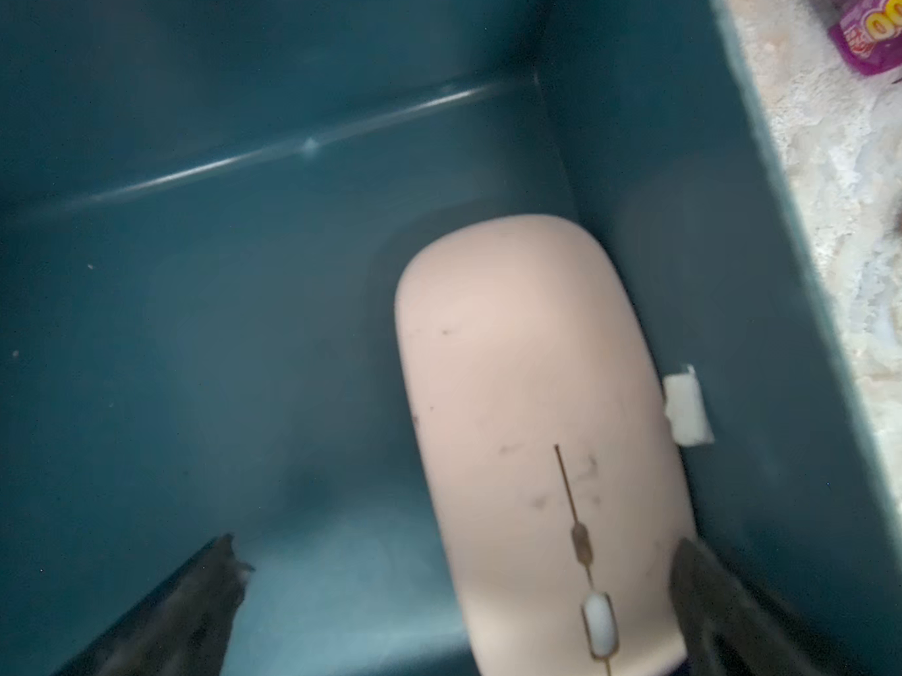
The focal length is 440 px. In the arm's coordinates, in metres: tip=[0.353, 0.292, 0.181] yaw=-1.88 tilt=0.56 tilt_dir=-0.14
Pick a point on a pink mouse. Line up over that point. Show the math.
Pink mouse: at (538, 451)
Spot straight below the gripper: (470, 553)
Error right in the image ≈ 0.015 m
Error up in the image ≈ 0.022 m
Image right, in the arm's axes = (cos(yaw), sin(yaw)) = (cos(-1.88), sin(-1.88)) = (-0.304, -0.953)
Image up, in the arm's axes = (-sin(yaw), cos(yaw)) = (0.953, -0.304)
Move = error right × image right + error up × image up = 0.015 × (-0.304, -0.953) + 0.022 × (0.953, -0.304) = (0.016, -0.021) m
Target = tip + move = (0.353, 0.292) + (0.016, -0.021) = (0.369, 0.271) m
Distance to move = √(0.016² + (-0.021)²) = 0.026 m
Lined up to begin with (within 0.02 m)? 0.026 ≥ 0.02, so no
